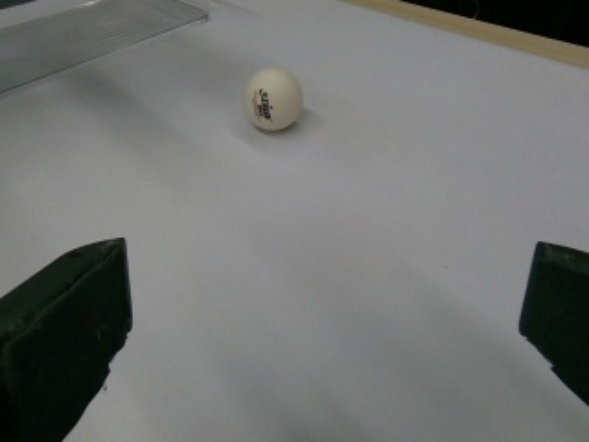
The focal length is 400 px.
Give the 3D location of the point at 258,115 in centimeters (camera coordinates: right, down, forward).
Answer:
(-2.3, -6.9, 25.9)

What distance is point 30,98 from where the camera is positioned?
325mm

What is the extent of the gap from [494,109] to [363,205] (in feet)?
0.46

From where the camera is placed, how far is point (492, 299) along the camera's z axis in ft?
0.60

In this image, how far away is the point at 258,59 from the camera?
35.3cm

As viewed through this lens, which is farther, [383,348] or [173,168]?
[173,168]

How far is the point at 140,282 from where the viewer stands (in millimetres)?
194

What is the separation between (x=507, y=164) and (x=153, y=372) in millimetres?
227

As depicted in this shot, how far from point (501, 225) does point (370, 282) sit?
8.1 cm

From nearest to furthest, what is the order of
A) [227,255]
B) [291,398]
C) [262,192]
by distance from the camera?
[291,398], [227,255], [262,192]

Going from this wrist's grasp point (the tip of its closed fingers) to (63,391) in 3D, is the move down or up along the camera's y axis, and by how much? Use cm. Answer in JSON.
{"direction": "down", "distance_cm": 2.1}

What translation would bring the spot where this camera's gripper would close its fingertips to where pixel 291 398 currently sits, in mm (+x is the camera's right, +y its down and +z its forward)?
(-7, 62, 42)

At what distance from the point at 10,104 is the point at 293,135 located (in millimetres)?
241

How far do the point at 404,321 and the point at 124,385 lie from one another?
0.12 metres

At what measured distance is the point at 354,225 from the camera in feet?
0.71

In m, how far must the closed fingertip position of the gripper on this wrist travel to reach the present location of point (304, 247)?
0.09

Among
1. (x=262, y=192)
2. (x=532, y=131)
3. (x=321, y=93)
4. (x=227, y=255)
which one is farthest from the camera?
(x=321, y=93)

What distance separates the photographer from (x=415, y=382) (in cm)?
15.8

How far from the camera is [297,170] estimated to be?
0.815 ft

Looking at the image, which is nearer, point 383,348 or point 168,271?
point 383,348

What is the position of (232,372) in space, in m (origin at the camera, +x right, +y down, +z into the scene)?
(-0.025, 0.062, 0.162)

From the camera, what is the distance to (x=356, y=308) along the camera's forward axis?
0.18 meters

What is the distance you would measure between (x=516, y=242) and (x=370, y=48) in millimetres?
231

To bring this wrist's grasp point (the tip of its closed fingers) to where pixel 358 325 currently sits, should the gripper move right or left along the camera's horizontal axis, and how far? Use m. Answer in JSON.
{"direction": "right", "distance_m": 0.022}

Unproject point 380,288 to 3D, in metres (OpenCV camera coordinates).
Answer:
(0.040, 0.031, 0.188)

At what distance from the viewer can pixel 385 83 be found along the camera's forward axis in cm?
31.6

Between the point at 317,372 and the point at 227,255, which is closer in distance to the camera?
the point at 317,372
